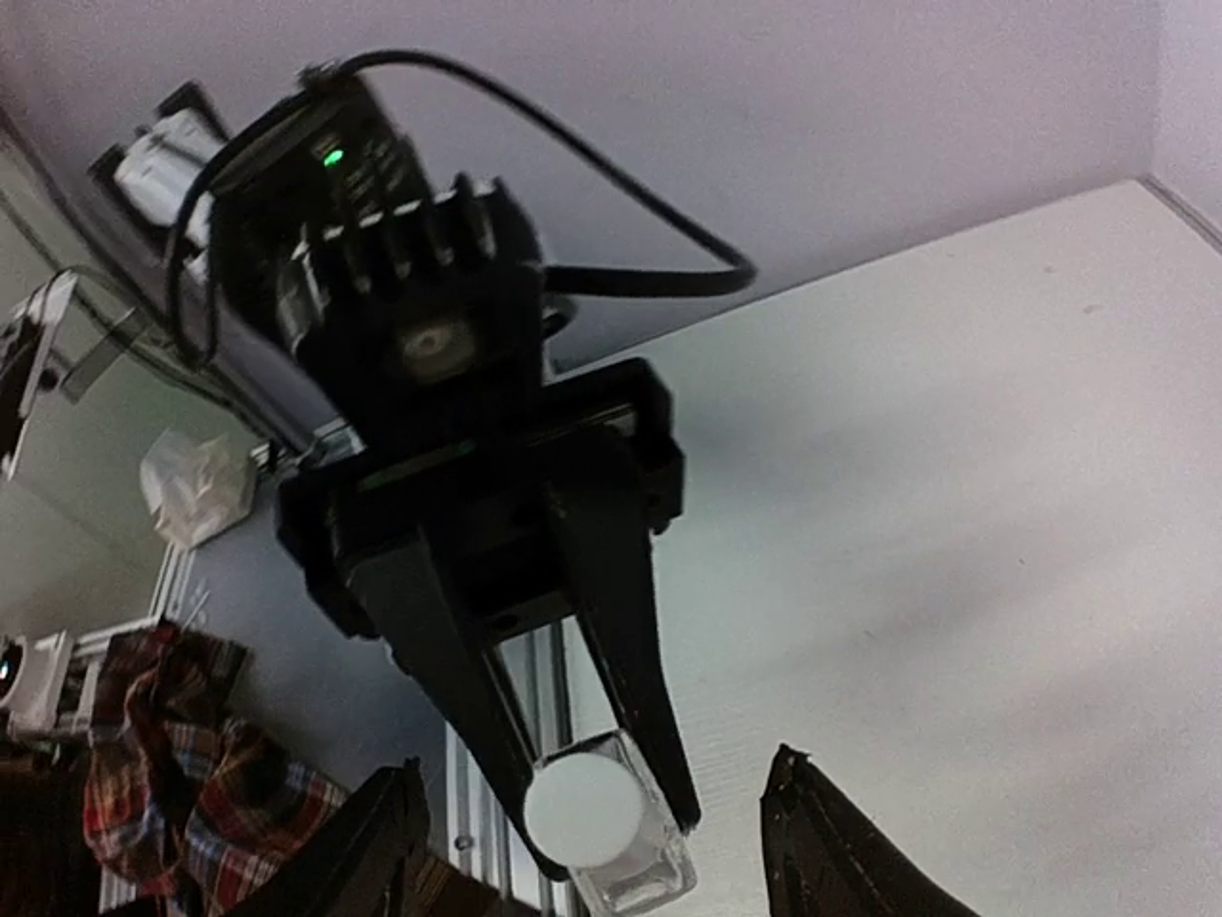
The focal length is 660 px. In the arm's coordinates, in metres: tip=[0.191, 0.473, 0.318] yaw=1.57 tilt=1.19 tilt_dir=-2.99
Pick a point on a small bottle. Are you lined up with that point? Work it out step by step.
Small bottle: at (596, 812)
Where the gripper would land if lowered straight down: (640, 804)
Offset right in the picture: about -0.007 m
Offset up in the picture: about -0.001 m
Picture right, in the arm's axes = (cos(yaw), sin(yaw)) = (cos(1.57), sin(1.57)) = (0.001, 1.000)
Picture up, in the arm's axes = (-sin(yaw), cos(yaw)) = (-1.000, 0.001)
Move = offset right * picture right + offset up * picture up = -0.007 * (0.001, 1.000) + (-0.001) * (-1.000, 0.001) = (0.001, -0.007) m
Goal = tip + move = (0.191, 0.473) + (0.001, -0.007) = (0.192, 0.466) m
Distance to move = sqrt(0.001^2 + (-0.007)^2) = 0.007 m
Lined up (within 0.02 m)? 0.007 < 0.02, so yes
